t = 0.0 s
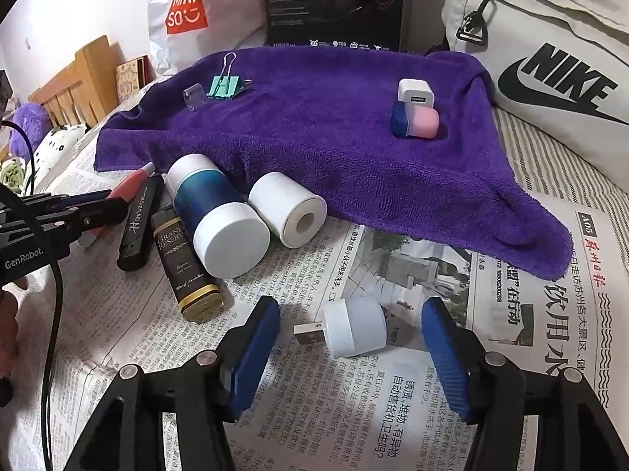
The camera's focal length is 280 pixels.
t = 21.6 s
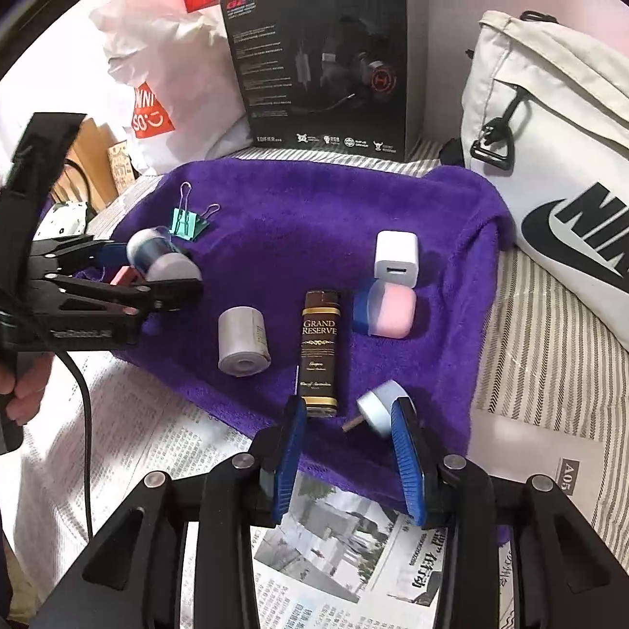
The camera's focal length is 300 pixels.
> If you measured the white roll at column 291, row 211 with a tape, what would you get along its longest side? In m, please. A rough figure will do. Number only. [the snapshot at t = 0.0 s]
0.04
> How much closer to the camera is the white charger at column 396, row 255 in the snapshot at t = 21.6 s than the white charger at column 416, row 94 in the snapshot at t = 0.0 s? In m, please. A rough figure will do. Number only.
0.03
